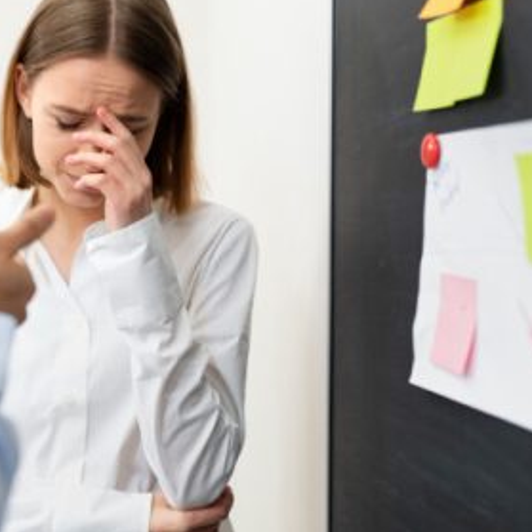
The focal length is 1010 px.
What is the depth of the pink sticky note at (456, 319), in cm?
106.6
